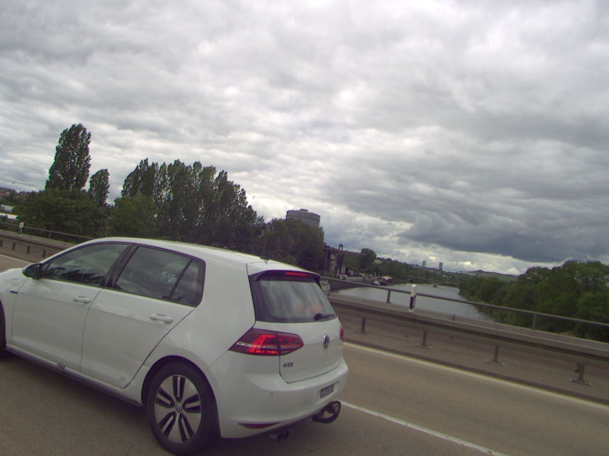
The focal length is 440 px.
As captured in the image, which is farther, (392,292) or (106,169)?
(106,169)

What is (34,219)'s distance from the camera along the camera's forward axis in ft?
197

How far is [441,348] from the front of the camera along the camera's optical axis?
9.49 metres

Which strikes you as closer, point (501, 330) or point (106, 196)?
point (501, 330)

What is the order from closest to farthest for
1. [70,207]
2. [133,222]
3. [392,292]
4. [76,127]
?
[392,292]
[70,207]
[76,127]
[133,222]

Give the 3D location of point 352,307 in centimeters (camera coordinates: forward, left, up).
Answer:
(378, -40, -65)

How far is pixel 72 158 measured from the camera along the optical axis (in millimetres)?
61499

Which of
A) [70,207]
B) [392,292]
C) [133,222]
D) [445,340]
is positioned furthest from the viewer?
[133,222]

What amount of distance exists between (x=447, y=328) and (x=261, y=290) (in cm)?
674

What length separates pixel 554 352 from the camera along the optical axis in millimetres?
8066

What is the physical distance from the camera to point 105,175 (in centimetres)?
7361

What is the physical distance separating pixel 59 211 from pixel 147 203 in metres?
14.6

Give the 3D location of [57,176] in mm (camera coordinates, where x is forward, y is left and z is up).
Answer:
(60499, 35610, 7149)

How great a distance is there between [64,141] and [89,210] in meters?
12.2

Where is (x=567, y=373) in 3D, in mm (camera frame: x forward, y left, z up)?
(8708, -4910, -2644)

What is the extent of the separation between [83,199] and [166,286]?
2595 inches

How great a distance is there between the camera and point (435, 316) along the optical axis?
33.2ft

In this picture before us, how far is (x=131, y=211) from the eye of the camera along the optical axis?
67.8 m

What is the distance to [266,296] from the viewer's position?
3086mm

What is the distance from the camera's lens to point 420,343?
376 inches

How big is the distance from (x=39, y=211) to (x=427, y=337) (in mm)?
55861

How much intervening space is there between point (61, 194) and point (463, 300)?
5998 cm

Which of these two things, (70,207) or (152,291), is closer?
(152,291)
